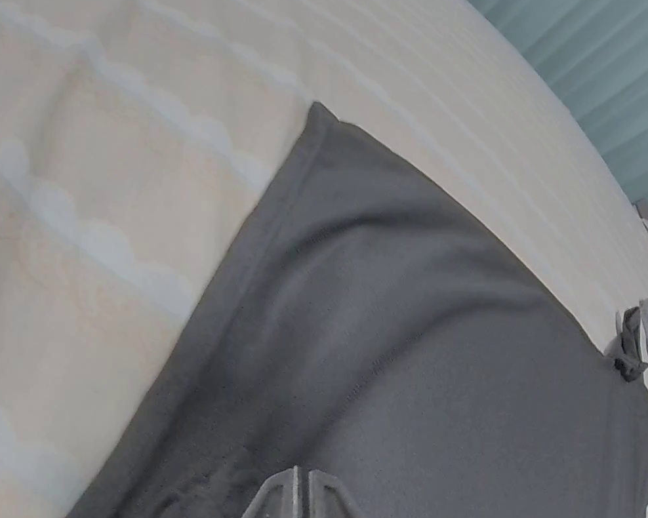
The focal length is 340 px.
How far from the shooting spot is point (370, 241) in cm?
17.8

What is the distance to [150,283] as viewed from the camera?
12.2 centimetres

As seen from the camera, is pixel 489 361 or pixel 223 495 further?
pixel 489 361

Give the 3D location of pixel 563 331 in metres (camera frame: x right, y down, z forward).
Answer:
(0.216, 0.059, 0.267)

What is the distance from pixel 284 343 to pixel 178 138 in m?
0.110

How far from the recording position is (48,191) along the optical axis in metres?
0.113

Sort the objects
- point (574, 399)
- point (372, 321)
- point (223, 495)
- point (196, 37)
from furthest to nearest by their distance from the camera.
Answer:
1. point (574, 399)
2. point (196, 37)
3. point (372, 321)
4. point (223, 495)

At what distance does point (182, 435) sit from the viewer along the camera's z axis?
9.9 centimetres

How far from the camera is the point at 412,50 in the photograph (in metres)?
0.368

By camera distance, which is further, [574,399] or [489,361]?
[574,399]

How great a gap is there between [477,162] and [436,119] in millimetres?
56

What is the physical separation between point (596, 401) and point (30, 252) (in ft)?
1.424

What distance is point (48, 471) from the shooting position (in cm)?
7.6

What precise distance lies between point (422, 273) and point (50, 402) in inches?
7.22

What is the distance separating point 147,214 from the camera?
0.132 metres

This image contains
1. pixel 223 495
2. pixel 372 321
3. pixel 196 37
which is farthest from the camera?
pixel 196 37

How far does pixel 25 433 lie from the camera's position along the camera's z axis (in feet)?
0.254

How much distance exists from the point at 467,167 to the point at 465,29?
1.864 feet

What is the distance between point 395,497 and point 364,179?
16.6cm

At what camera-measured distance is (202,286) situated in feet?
0.432

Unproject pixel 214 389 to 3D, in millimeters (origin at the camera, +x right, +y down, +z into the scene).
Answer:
(-39, 45, 110)

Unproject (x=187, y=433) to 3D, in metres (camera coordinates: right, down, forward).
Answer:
(-0.046, 0.058, 0.100)

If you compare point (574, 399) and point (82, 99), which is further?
point (574, 399)
